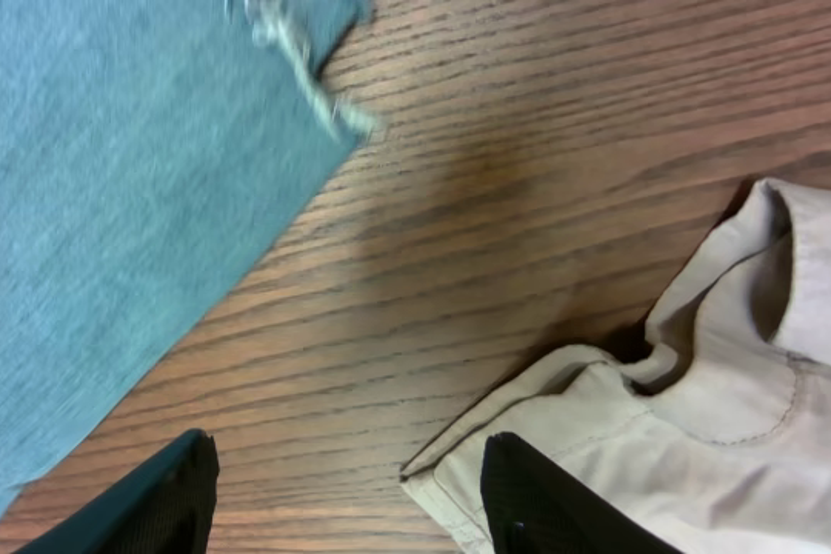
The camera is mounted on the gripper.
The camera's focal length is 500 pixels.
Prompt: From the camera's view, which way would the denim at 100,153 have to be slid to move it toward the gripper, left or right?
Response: right

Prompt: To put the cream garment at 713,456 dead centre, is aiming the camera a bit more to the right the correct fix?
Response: yes

